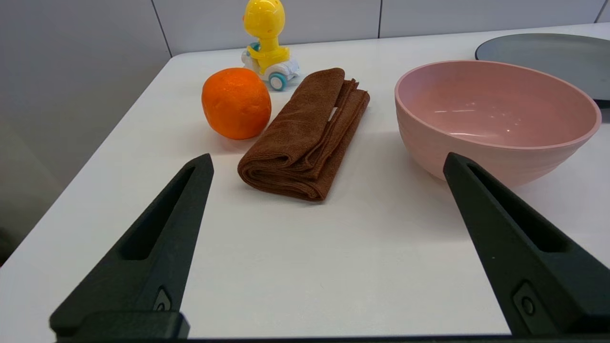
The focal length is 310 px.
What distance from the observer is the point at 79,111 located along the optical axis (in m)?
0.684

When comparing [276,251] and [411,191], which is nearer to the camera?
[276,251]

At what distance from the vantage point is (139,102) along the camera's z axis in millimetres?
446

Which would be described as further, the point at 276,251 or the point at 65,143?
the point at 65,143

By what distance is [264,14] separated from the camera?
390mm

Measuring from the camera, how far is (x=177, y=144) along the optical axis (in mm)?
358

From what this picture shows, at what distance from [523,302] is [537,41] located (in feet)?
1.815

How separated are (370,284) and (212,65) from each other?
46.6cm

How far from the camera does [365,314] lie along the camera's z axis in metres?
0.200

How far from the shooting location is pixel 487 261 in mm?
93

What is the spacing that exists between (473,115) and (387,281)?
20.4 centimetres

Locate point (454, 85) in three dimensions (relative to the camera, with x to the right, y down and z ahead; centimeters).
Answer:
(14.7, -9.2, 31.1)

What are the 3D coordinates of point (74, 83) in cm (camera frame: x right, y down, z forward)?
(-49.3, -19.4, 63.7)

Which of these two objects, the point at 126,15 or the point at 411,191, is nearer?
the point at 411,191

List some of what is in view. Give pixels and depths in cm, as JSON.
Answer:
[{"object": "folded brown cloth", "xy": [305, 133], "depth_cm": 29.9}, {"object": "pink bowl", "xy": [495, 114], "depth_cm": 30.6}, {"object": "orange", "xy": [237, 103], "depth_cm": 31.0}]

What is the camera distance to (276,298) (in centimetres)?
21.1

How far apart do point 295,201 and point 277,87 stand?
22.1 centimetres

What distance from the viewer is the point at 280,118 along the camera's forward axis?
0.326 m
